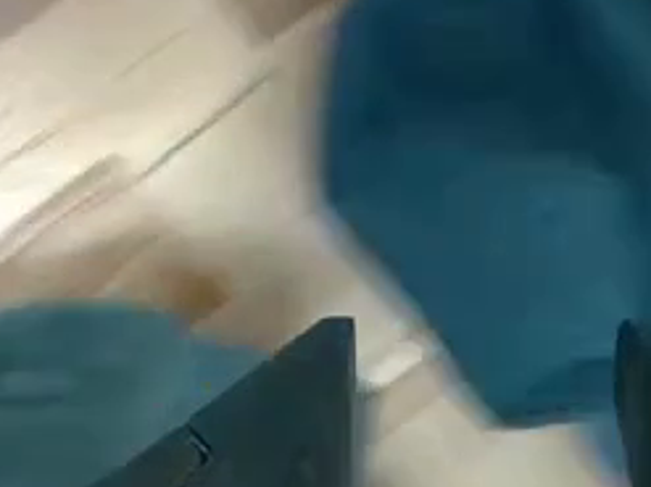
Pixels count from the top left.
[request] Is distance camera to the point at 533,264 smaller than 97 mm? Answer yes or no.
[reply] No.
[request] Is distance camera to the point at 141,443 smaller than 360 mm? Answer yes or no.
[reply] Yes.
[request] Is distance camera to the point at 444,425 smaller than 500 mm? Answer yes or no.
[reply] Yes.
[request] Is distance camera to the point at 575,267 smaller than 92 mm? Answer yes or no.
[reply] No.
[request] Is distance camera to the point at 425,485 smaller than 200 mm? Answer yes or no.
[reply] No.
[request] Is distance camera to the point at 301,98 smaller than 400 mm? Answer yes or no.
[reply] Yes.
